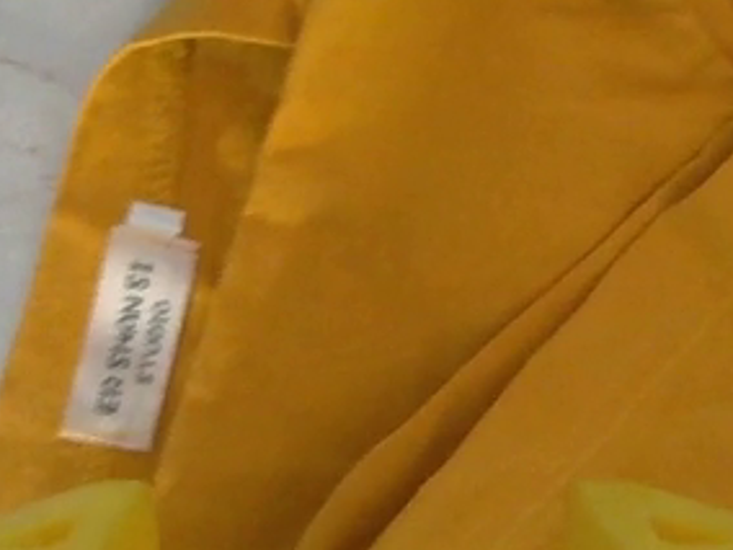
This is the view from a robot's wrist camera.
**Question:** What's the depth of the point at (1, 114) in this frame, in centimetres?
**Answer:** About 20 cm.

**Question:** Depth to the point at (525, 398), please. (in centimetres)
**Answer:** It's 19 cm away.

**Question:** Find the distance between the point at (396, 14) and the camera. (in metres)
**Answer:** Maybe 0.18 m.

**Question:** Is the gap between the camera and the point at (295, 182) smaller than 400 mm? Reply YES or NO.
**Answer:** YES.

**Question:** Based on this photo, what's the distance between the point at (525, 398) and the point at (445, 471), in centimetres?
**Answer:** I'd say 2 cm.

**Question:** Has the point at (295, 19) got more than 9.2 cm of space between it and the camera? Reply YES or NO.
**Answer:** YES.

